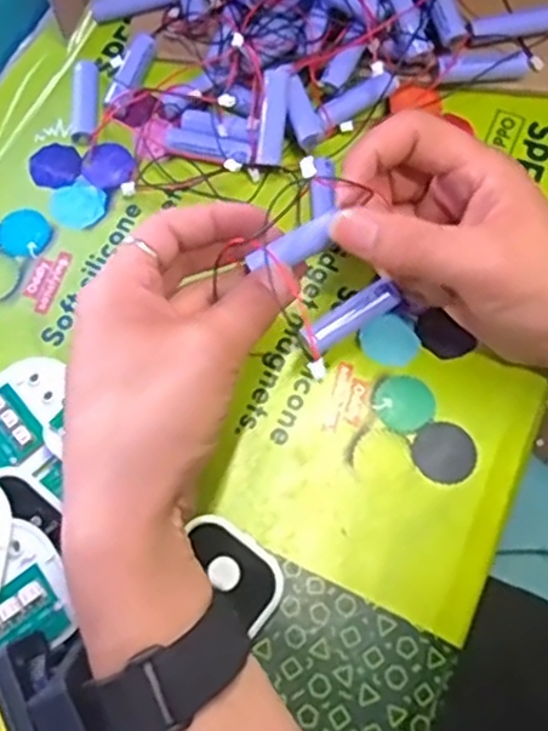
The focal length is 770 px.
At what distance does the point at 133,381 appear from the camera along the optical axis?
279 mm

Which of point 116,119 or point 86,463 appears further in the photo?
point 116,119

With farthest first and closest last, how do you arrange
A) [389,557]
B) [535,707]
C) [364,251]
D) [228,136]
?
[535,707] → [228,136] → [389,557] → [364,251]

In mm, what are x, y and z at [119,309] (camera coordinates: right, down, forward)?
(-59, -21, 290)

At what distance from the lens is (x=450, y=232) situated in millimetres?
314

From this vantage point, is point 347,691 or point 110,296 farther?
point 347,691

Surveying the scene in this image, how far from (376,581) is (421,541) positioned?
27 mm

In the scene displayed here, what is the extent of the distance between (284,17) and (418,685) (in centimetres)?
34.4

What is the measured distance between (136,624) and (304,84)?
0.972ft

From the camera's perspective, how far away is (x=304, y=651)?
341 millimetres

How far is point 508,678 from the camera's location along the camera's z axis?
1.676ft

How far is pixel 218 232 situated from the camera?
1.067 feet

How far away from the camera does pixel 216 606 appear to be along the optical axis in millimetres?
291

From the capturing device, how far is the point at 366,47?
1.358ft

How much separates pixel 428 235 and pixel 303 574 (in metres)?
0.156

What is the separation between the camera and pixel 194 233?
0.322 metres

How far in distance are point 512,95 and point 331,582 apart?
284mm

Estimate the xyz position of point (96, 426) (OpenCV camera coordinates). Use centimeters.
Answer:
(-6.3, 2.1, 27.6)

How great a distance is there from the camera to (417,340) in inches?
15.27

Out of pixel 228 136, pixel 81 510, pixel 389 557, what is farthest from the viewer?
pixel 228 136

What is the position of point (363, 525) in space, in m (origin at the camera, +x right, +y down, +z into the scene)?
(0.039, 0.071, 0.359)

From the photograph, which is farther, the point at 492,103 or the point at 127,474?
the point at 492,103

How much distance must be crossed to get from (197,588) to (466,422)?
0.513 ft
